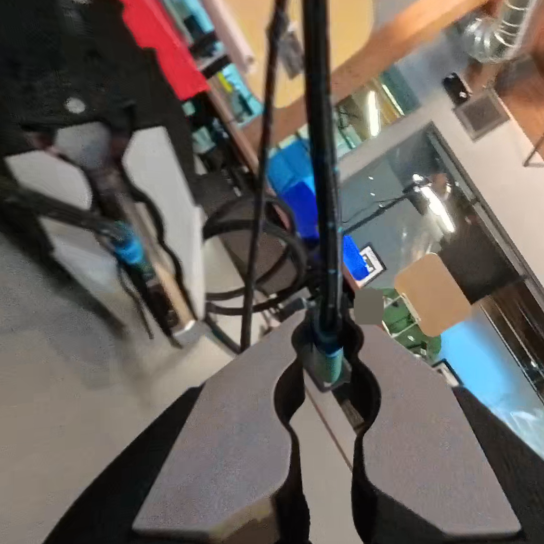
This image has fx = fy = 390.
How much distance separates the camera from the green plug located at <330, 360> in centimeters? A rough figure will do. Return JSON. -> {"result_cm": 13}
Distance, the spot at <394, 27> to the green plug located at <330, 360> in centimeters? A rough figure will do. Return JSON. -> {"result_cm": 342}
How far into the scene is the spot at <265, 101>, counting from the camera in centimeters? A rough figure will do. Return JSON. -> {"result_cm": 27}
the spot at <323, 338> further than 6 cm from cam
Return JSON. -> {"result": true}
